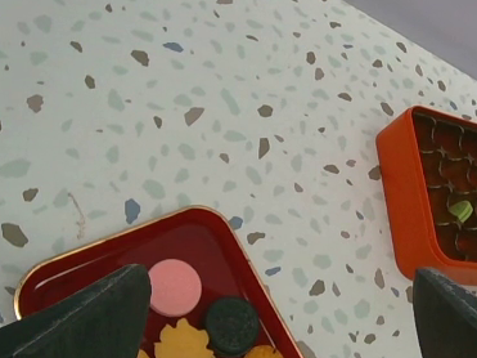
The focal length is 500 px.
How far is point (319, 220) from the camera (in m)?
0.49
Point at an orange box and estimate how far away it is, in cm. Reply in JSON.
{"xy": [399, 206], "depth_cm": 52.5}
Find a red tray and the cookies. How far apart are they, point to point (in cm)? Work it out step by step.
Red tray: pixel (211, 256), depth: about 41.7 cm
Cookies: pixel (232, 325), depth: about 38.7 cm
Gap across the image: about 5.4 cm
Depth gap = 41.7 - 38.7 = 3.0 cm
Distance = sqrt(gap across the image^2 + depth gap^2) = sqrt(5.4^2 + 3.0^2) = 6.2 cm
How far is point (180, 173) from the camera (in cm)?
43.9
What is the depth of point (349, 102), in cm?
58.9
